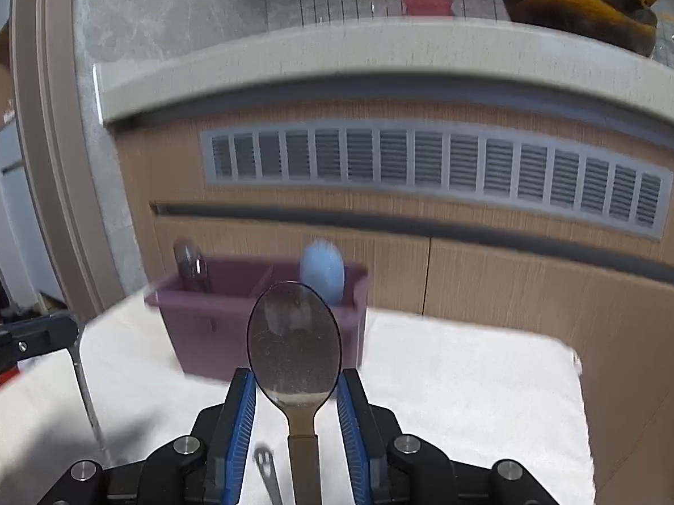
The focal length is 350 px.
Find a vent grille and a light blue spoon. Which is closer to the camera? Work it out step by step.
Vent grille: pixel (439, 173), depth ≈ 32.6 cm
Light blue spoon: pixel (323, 268), depth ≈ 23.6 cm
Comparison: 23.6 < 32.6
Answer: light blue spoon
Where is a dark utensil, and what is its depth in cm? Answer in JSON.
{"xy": [191, 265], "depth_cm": 33.7}
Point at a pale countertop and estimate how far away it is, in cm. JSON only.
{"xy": [411, 55], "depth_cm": 25.9}
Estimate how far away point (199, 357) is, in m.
0.322
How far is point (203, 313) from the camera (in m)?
0.274
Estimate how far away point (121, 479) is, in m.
0.069
